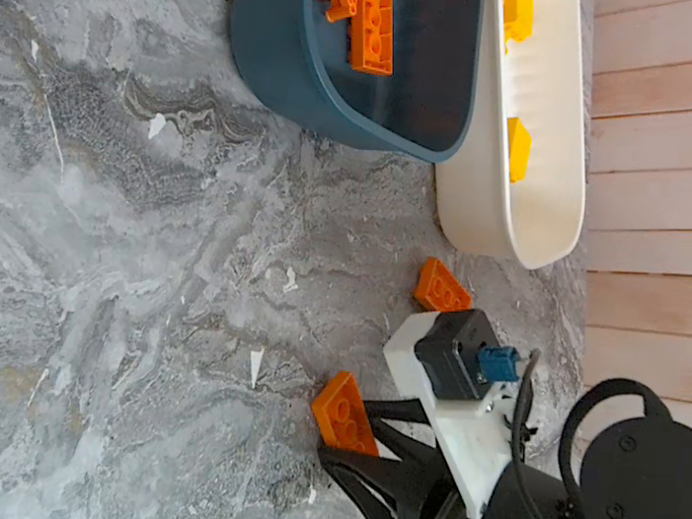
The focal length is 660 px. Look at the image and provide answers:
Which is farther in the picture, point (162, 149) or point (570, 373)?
point (570, 373)

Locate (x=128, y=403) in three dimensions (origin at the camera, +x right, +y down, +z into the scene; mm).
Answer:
(-98, 60, 304)

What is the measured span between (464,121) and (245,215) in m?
0.148

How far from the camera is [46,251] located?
0.269 metres

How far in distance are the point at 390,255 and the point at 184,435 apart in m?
0.191

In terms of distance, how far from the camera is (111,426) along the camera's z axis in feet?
0.977

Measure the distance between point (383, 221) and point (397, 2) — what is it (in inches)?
5.54

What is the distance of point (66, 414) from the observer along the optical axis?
0.920 ft

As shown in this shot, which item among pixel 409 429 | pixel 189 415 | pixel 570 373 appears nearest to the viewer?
pixel 189 415

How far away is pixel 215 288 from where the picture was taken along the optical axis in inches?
13.41

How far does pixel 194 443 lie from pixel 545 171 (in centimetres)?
40.6

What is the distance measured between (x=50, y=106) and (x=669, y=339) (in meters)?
0.764

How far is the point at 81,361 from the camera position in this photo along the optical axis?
0.932 feet

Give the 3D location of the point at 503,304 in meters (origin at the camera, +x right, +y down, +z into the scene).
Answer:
(0.145, 0.038, 0.615)

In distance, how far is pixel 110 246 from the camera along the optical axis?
291mm

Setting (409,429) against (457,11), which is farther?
(409,429)

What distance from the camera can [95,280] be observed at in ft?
0.941

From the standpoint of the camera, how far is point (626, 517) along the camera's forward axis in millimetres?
257

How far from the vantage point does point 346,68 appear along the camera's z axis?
410mm

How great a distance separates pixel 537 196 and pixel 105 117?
0.424m

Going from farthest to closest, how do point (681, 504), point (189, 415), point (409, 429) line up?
1. point (409, 429)
2. point (189, 415)
3. point (681, 504)

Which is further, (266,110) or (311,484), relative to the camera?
(311,484)

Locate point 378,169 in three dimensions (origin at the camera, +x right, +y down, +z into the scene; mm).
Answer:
(22, -58, 448)
